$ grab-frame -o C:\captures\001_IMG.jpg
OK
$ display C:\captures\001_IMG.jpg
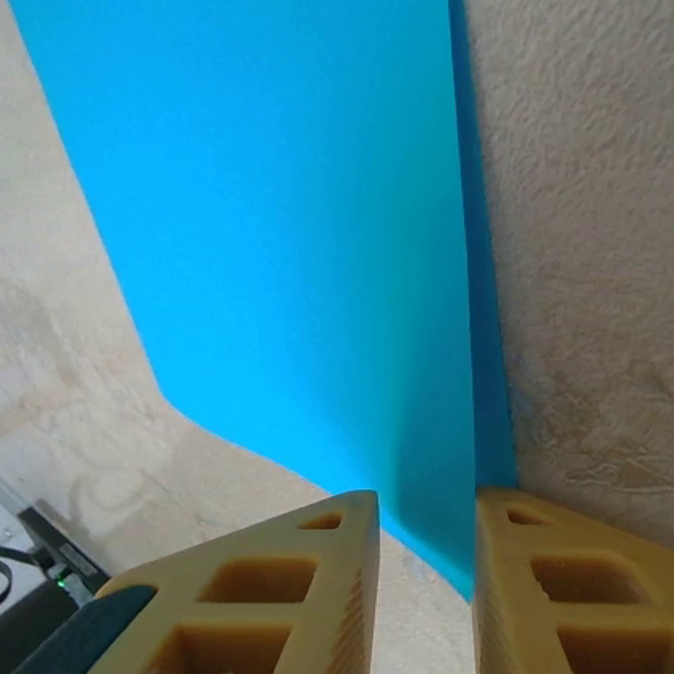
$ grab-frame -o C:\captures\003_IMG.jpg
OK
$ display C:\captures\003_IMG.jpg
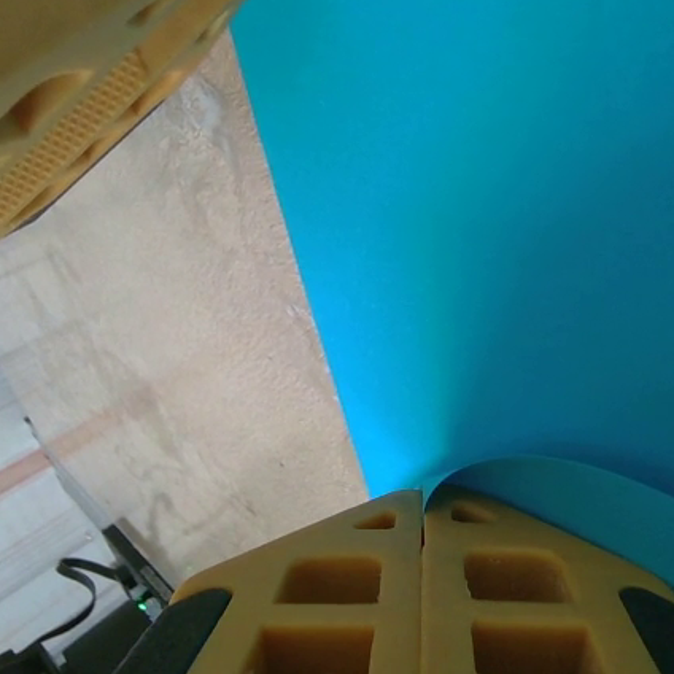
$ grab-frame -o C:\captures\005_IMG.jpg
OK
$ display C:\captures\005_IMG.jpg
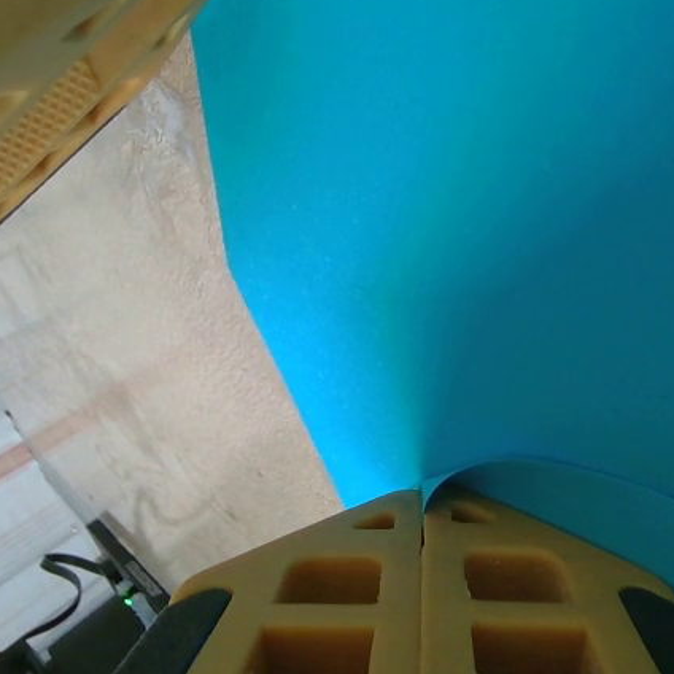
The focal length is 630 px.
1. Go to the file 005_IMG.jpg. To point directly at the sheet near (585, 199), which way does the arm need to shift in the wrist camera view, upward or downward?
up
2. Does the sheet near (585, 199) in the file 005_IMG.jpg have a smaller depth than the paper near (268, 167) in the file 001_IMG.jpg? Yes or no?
yes
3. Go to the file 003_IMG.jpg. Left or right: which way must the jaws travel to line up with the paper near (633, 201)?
right
